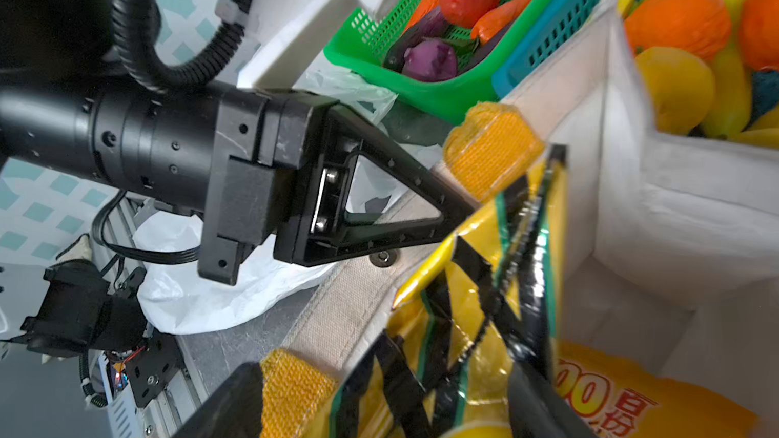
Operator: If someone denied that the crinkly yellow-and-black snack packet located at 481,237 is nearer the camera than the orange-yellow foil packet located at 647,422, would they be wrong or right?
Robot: wrong
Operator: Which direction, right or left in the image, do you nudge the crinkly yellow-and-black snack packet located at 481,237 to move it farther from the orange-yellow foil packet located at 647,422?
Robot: left
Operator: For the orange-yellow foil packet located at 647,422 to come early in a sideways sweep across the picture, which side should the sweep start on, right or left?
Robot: right
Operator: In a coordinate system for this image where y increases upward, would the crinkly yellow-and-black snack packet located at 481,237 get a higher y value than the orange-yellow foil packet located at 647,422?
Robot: yes
